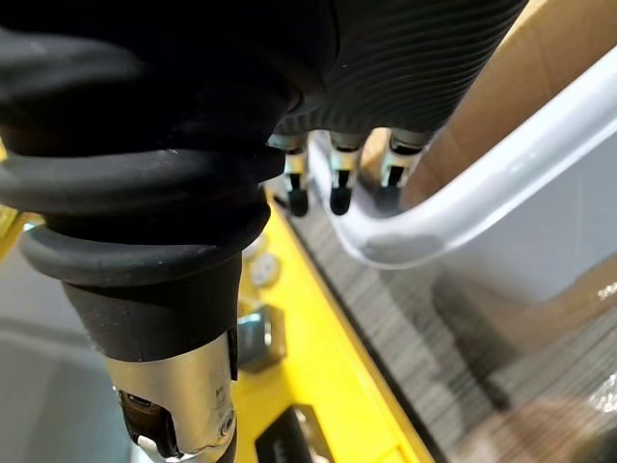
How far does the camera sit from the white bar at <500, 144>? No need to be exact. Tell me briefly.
Its depth is about 147 mm.

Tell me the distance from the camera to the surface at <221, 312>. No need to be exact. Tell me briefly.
I'd say 68 mm.

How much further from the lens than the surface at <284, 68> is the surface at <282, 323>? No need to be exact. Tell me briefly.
by 567 mm

